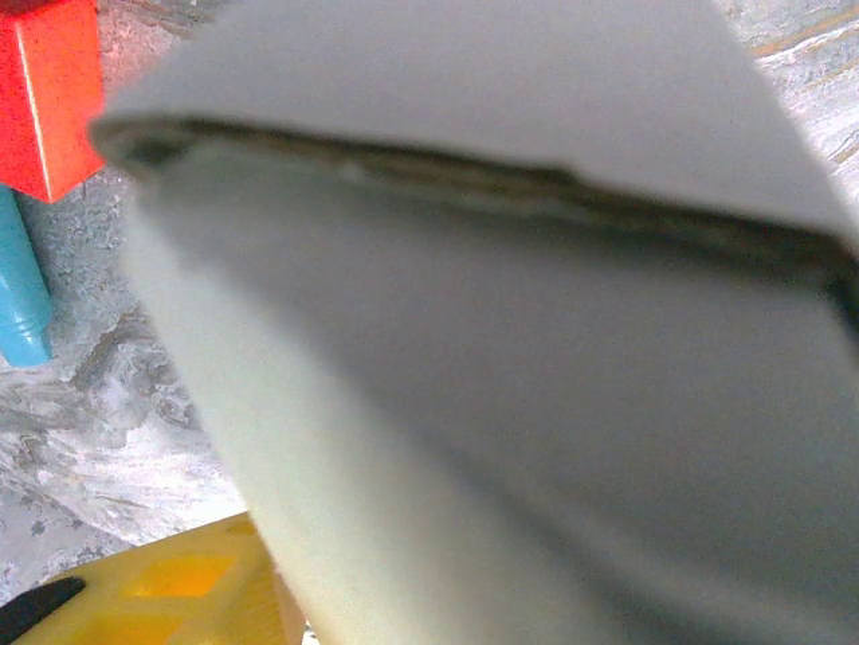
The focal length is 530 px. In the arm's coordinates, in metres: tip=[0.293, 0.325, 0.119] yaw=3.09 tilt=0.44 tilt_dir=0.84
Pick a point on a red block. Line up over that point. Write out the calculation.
Red block: pixel (48, 39)
Going straight down, the gripper lands at: (523, 213)
Offset right in the picture: about -0.126 m
Offset up in the picture: about 0.050 m
Picture right, in the arm's axes = (cos(yaw), sin(yaw)) = (cos(3.09), sin(3.09)) = (-0.999, 0.052)
Picture up, in the arm's axes = (-sin(yaw), cos(yaw)) = (-0.052, -0.999)
Move = offset right * picture right + offset up * picture up = -0.126 * (-0.999, 0.052) + 0.050 * (-0.052, -0.999) = (0.123, -0.057) m
New position = tip + move = (0.293, 0.325) + (0.123, -0.057) = (0.416, 0.268) m
Distance to move = sqrt(0.123^2 + (-0.057)^2) = 0.136 m
Lined up before the move (within 0.02 m)? 0.136 >= 0.02, so no
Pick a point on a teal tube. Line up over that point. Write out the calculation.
Teal tube: pixel (24, 301)
Going straight down, the gripper lands at: (523, 213)
Offset right in the picture: about -0.208 m
Offset up in the picture: about -0.059 m
Picture right, in the arm's axes = (cos(yaw), sin(yaw)) = (cos(3.09), sin(3.09)) = (-0.999, 0.052)
Picture up, in the arm's axes = (-sin(yaw), cos(yaw)) = (-0.052, -0.999)
Move = offset right * picture right + offset up * picture up = -0.208 * (-0.999, 0.052) + (-0.059) * (-0.052, -0.999) = (0.211, 0.048) m
New position = tip + move = (0.293, 0.325) + (0.211, 0.048) = (0.504, 0.373) m
Distance to move = sqrt(0.211^2 + 0.048^2) = 0.216 m
Lined up before the move (within 0.02 m)? 0.216 >= 0.02, so no
